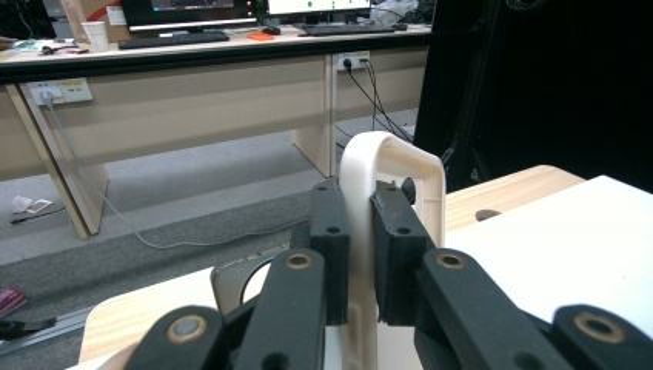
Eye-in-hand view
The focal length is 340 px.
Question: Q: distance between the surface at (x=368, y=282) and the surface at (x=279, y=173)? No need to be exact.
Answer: Just about 1.91 meters.

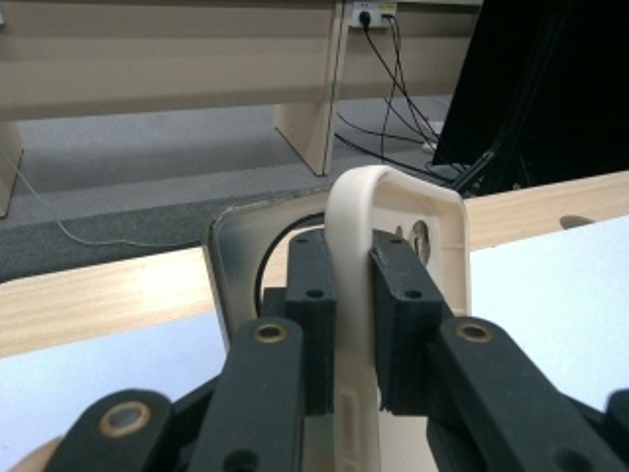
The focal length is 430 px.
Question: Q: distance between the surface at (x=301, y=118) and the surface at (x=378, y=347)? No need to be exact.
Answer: Just about 1.84 meters.

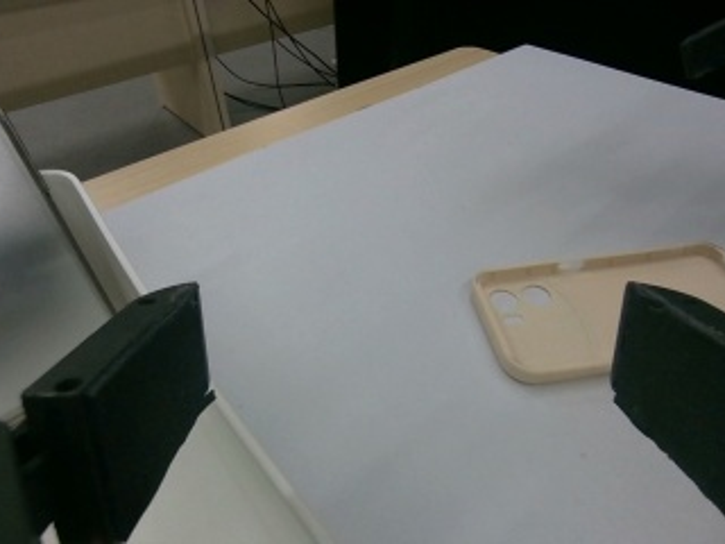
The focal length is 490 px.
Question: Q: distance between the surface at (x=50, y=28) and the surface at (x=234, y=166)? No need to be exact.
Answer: Just about 1.29 meters.

